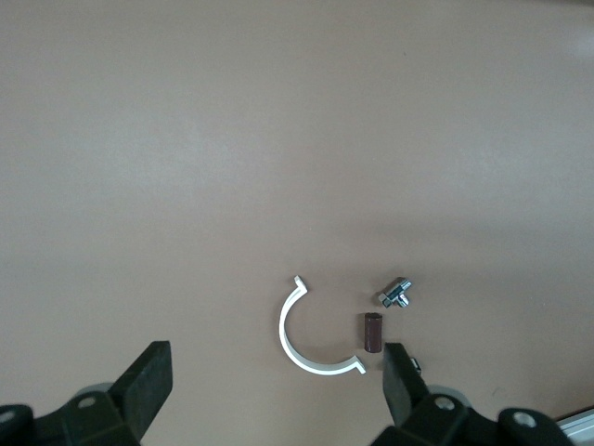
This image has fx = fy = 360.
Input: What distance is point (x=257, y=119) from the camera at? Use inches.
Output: 22.9 inches.
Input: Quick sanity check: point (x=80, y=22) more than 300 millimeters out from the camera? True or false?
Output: True.
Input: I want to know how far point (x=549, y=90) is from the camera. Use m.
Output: 0.580 meters.
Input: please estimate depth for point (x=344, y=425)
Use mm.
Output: 641 millimeters.
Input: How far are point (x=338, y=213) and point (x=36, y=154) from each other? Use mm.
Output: 506 millimeters.
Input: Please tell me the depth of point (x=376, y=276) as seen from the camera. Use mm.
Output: 612 millimeters.
